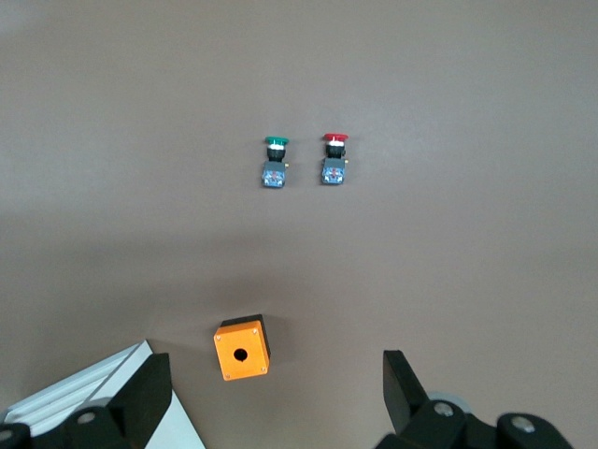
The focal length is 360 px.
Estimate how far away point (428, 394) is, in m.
0.62
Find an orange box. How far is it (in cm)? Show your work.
Position in the image: (239, 339)
Opposite edges: (217, 352), (267, 343)
Size in the image = sqrt((267 - 217)^2 + (352 - 343)^2) = 51 px
True size: about 8.1 cm
Depth = focal length * true size / size in the image = 360 * 8.1 / 51 = 57.2 cm
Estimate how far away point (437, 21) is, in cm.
56.2
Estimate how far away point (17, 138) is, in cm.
59.5
